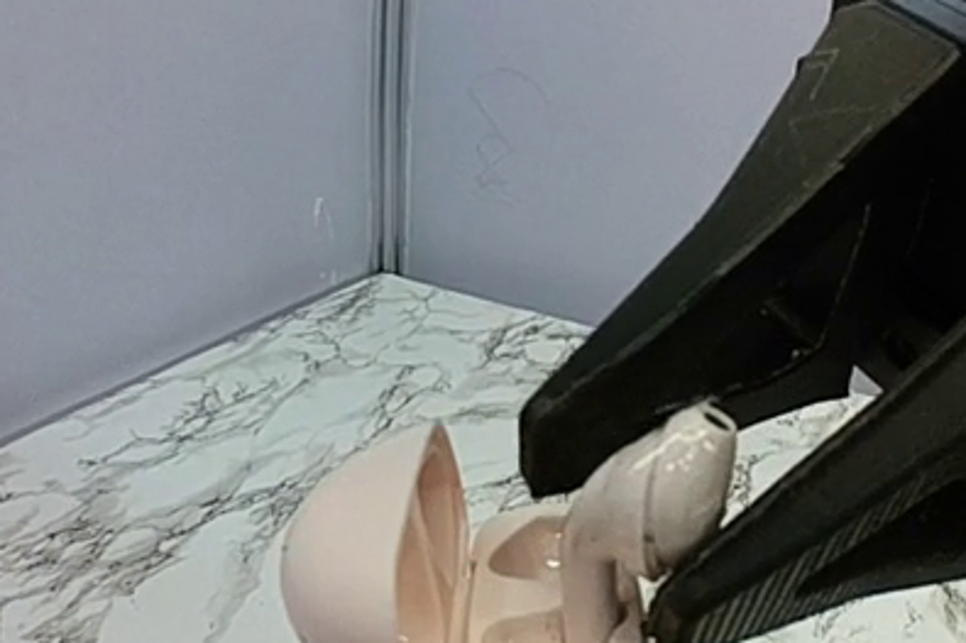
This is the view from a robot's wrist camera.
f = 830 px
> Estimate the actual length of the pale pink plastic earbud. Measure in cm. Don't guess: give none if it isn't shown.
That's around 2.7 centimeters.
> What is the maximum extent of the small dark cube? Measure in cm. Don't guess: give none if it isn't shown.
none
> Can you see the white marble-patterned counter? Write 1 for yes and 0 for no.
1
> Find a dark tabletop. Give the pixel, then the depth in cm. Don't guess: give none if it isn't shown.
none
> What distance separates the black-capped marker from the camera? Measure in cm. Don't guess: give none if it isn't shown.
none
